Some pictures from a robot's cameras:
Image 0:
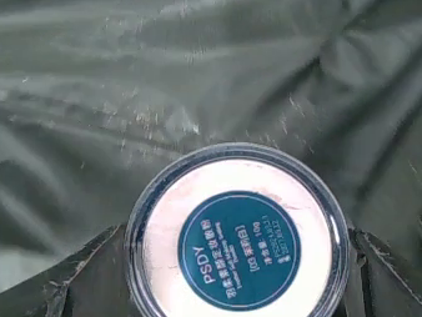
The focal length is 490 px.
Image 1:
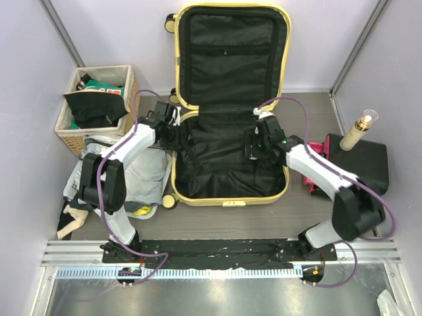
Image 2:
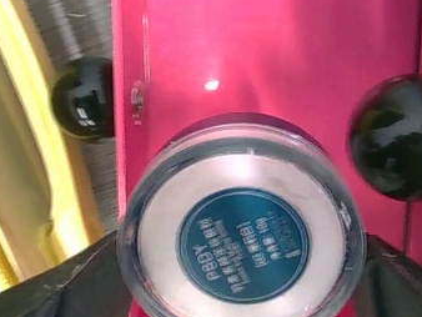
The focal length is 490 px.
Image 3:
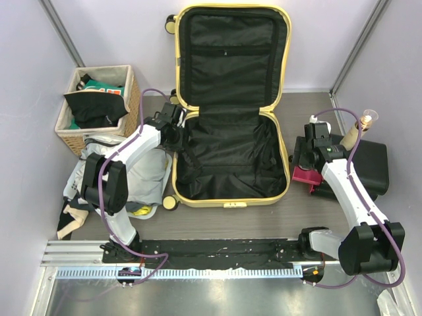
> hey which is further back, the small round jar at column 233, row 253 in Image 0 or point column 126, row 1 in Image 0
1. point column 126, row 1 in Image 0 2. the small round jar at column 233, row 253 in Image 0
1
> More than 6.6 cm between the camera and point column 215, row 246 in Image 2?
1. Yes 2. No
1
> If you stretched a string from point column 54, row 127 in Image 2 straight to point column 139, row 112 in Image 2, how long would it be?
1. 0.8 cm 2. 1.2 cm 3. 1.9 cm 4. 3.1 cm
4
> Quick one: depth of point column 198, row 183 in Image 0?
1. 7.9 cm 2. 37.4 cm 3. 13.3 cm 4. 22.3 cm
3
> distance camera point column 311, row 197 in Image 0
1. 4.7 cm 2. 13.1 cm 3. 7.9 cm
2
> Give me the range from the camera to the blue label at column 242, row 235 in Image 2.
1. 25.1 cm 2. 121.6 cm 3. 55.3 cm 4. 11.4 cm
4
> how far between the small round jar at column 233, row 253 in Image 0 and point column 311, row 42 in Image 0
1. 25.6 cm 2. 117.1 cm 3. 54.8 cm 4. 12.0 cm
4
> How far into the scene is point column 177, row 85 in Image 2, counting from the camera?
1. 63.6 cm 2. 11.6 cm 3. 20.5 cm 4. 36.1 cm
3
